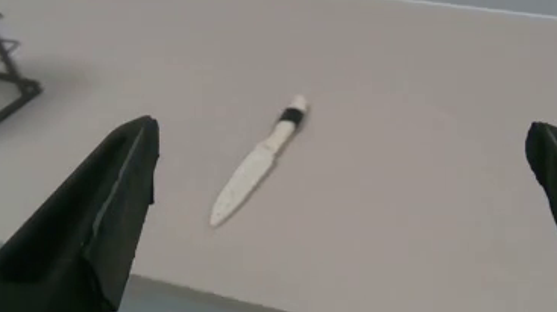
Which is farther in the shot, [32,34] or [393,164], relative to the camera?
[32,34]

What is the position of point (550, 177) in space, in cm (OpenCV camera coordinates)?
(6.3, 0.5, 11.2)

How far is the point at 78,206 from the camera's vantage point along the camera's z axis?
91 millimetres

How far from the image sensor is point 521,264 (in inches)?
15.77

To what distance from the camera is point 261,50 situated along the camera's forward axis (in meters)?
0.685

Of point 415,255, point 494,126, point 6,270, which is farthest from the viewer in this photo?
point 494,126

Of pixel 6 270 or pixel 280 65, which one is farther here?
pixel 280 65

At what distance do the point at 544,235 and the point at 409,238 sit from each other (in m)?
0.120

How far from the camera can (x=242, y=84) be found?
0.631 meters

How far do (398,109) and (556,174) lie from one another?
0.480 metres

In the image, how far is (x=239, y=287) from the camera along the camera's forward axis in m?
0.397

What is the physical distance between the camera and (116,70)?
0.665 m

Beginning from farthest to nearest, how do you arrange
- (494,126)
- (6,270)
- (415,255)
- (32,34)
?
(32,34) → (494,126) → (415,255) → (6,270)

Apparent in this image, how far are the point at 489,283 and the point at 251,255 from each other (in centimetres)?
19.5

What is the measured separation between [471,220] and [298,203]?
0.158 meters

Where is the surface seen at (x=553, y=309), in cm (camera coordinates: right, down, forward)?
(21.1, 11.8, 36.9)

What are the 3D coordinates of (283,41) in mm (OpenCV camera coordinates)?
(7, -160, 690)

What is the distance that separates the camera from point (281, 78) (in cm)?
63.8

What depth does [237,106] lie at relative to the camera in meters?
0.591

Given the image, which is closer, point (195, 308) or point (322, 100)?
point (195, 308)

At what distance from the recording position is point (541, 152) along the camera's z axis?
0.117 meters

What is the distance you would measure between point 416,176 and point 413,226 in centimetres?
6.8

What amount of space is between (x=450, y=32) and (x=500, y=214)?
320 mm
